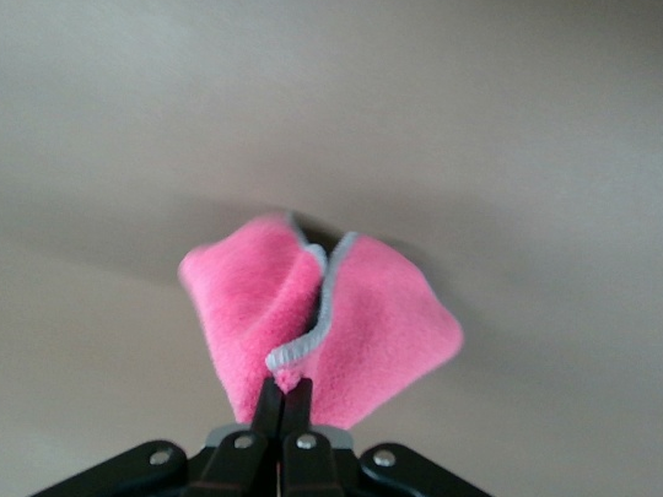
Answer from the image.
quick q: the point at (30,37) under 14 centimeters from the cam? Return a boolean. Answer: False
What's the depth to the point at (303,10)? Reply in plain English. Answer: In camera coordinates, the point at (303,10) has a depth of 30 centimeters.
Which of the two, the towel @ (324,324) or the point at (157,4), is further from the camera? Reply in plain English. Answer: Of the towel @ (324,324) and the point at (157,4), the one farther from the camera is the point at (157,4).
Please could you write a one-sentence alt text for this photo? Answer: A black gripper pinches a fuzzy pink cloth with grey edging against a pale background.
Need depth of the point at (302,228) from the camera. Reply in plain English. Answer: The distance from the camera to the point at (302,228) is 34 centimeters.
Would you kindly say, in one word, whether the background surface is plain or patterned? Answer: Plain
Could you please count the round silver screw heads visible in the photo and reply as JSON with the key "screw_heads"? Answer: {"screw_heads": 4}
